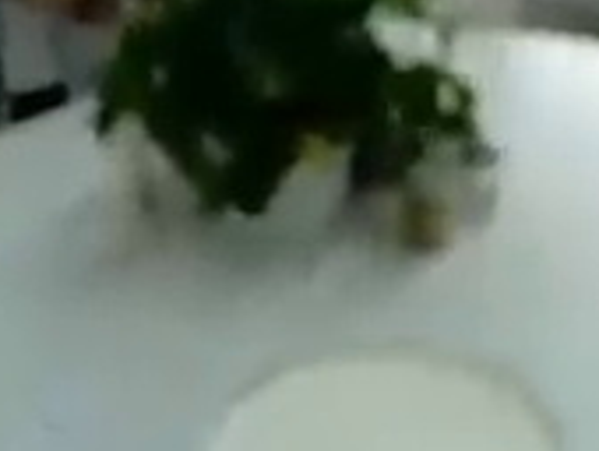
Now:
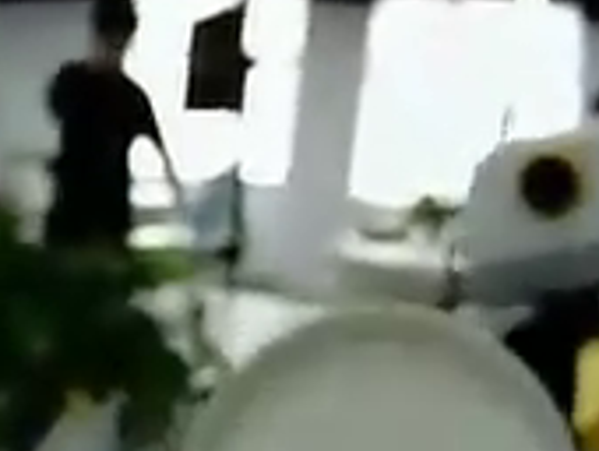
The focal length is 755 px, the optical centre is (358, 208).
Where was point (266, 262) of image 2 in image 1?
out of view
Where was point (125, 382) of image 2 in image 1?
[363, 114]
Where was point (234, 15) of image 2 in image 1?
out of view
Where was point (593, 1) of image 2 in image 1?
out of view
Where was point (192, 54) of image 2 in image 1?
out of view
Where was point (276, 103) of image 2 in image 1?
out of view
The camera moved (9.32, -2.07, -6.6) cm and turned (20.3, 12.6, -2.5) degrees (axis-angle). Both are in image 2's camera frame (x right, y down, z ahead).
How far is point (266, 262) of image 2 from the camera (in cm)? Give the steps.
Same point in image 1: out of view, so can't triangulate
Depth by eye ≈ 561.6 cm
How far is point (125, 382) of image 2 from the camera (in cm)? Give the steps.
Same point in image 1: (363, 114)
Lens distortion: too large to triangulate
Depth by eye ≈ 78.0 cm
